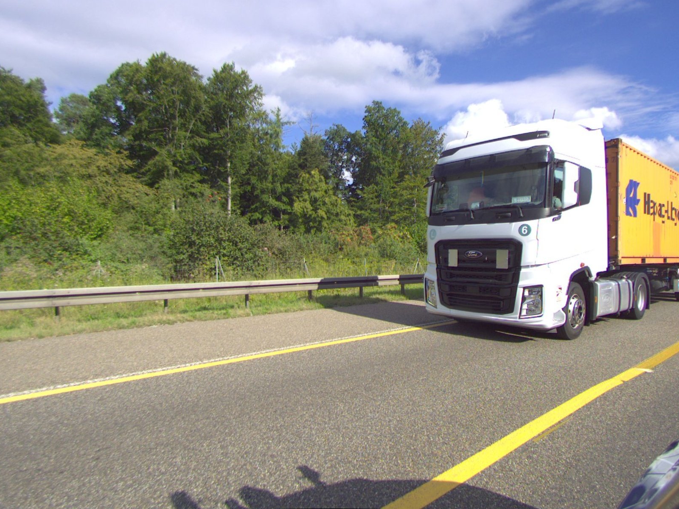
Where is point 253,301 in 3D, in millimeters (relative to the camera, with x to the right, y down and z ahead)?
(-2496, 1298, 12150)

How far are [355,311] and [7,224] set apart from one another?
1426cm

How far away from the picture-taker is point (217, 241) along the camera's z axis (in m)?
17.8

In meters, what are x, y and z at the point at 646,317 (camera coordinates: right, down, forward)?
(7.07, 1.41, 9.88)

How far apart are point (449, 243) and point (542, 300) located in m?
1.85

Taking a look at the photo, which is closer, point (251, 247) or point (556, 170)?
point (556, 170)

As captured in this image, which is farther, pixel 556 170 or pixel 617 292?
pixel 617 292

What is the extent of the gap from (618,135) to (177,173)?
5902 cm

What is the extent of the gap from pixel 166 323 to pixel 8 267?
5.36 metres

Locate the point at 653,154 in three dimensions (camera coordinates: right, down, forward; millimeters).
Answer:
(7665, -2360, 10404)

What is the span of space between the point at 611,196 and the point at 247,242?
43.0ft

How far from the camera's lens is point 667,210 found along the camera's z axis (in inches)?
446

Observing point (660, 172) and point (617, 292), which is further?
point (660, 172)

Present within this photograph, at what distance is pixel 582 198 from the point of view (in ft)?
22.8

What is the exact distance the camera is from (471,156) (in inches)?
311

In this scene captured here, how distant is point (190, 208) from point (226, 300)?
11.9 m

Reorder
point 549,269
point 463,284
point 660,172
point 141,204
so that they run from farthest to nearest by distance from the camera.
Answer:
point 141,204, point 660,172, point 463,284, point 549,269

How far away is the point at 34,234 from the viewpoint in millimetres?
14701

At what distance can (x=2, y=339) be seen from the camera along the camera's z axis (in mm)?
6679

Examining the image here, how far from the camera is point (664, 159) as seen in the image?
36.3 ft

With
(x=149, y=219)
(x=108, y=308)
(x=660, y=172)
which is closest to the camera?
(x=108, y=308)

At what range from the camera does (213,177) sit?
209ft

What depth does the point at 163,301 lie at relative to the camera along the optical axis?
35.2 feet
